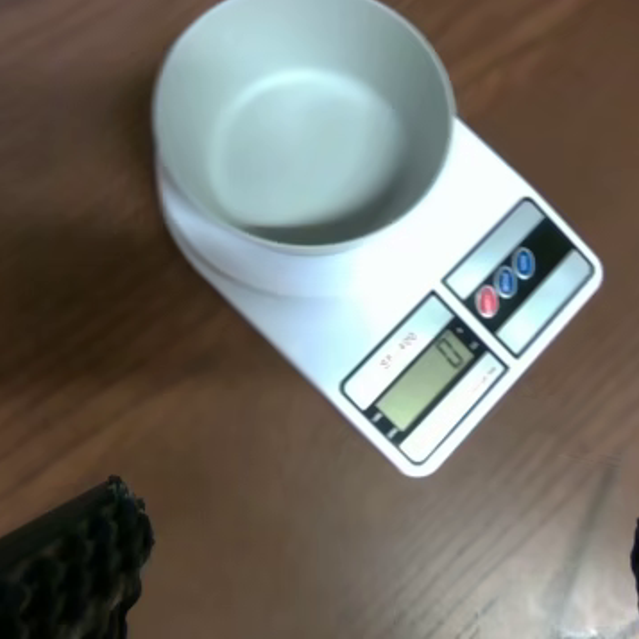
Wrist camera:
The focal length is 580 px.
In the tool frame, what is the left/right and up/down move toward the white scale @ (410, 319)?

Right by 0.7 cm / down by 5.4 cm.

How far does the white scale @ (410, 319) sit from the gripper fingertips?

About 19.2 cm.

